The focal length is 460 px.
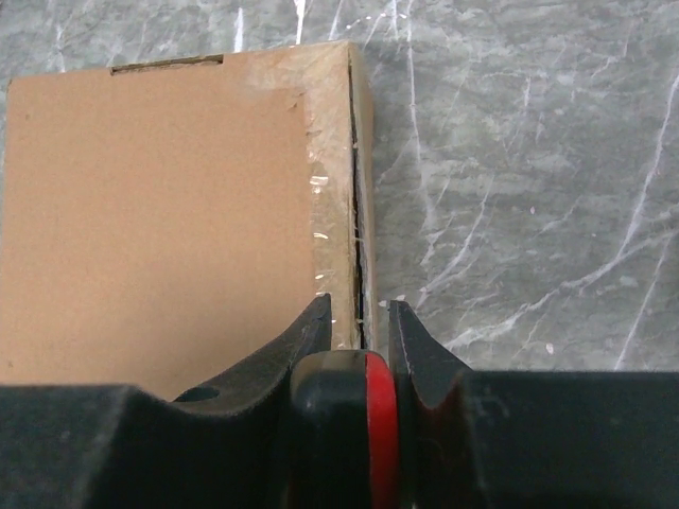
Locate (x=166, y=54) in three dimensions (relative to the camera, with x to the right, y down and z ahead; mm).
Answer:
(-112, -129, 307)

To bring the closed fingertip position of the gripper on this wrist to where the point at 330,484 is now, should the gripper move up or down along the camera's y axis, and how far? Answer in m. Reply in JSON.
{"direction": "down", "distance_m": 0.022}

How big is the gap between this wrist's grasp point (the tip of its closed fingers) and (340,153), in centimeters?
8.6

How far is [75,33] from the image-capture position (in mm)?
325

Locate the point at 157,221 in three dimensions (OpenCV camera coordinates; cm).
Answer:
(-8.5, -1.6, 22.6)

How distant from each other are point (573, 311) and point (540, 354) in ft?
0.096

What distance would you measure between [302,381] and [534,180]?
20.6 cm

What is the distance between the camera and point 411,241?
26.0cm

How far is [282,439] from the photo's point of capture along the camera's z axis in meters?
0.077

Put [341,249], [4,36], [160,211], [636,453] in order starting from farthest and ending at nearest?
[4,36] → [160,211] → [341,249] → [636,453]

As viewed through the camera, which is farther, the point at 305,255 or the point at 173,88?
the point at 173,88

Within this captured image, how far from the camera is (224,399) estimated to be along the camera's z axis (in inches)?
2.82

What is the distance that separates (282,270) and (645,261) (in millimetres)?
188

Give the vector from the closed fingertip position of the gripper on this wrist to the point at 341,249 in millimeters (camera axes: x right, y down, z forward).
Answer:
(-7, -20, 54)

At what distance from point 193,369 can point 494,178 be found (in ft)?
0.603

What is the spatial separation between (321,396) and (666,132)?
0.249 metres

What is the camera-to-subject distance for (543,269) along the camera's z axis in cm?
24.1

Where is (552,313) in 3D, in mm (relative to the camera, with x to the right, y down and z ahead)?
(115, 32, 238)

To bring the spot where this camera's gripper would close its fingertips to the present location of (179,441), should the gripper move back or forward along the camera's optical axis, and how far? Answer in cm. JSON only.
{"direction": "back", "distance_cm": 10.3}

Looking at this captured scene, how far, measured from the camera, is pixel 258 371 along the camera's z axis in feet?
0.290

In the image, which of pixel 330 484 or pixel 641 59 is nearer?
pixel 330 484

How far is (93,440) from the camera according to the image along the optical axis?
0.034 metres

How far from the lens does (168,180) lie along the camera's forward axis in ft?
0.743

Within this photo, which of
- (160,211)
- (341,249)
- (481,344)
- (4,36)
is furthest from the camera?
(4,36)

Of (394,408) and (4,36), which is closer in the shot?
(394,408)

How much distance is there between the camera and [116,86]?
239mm

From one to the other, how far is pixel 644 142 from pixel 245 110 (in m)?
0.209
